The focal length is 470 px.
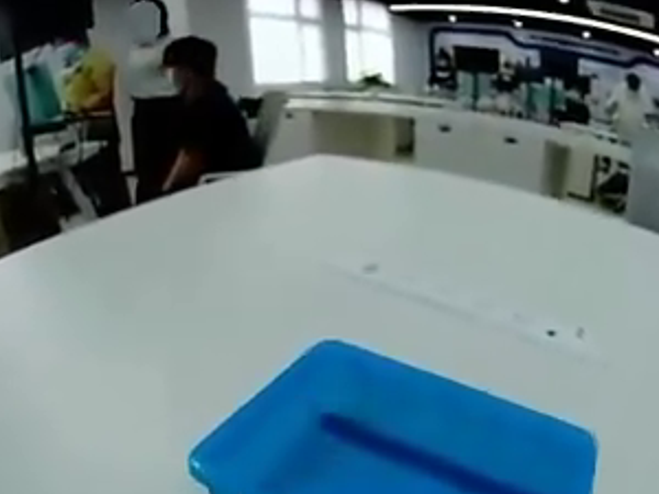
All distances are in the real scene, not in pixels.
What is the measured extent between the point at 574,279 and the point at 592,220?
1.019ft

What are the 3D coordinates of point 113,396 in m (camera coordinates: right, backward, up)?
(-0.151, -0.288, -0.102)

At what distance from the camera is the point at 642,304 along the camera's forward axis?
0.452 meters

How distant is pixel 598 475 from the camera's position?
0.753ft

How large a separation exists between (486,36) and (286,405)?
20.196 feet

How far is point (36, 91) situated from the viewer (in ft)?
4.587

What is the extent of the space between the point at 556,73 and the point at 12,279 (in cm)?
536.2

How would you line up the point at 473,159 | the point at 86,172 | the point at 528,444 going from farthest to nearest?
1. the point at 473,159
2. the point at 86,172
3. the point at 528,444

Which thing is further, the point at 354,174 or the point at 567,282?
the point at 354,174

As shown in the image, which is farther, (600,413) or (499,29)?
(499,29)

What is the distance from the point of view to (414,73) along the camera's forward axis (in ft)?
19.567

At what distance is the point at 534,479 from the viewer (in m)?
0.208

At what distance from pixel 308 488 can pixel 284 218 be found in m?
0.469

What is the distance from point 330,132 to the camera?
325.4 cm

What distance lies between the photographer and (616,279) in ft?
1.669

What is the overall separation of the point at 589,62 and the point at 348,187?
4813mm

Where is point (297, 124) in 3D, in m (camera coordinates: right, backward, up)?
(-0.190, -3.086, 0.841)

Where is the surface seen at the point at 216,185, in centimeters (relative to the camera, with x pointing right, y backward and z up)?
(-20.8, -86.0, 12.1)

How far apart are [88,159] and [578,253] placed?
2.166 metres

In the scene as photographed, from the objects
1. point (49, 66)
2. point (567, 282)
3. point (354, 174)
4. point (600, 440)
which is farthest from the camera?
point (49, 66)

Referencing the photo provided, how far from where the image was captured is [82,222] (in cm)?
208.5

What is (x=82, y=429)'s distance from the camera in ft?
0.834
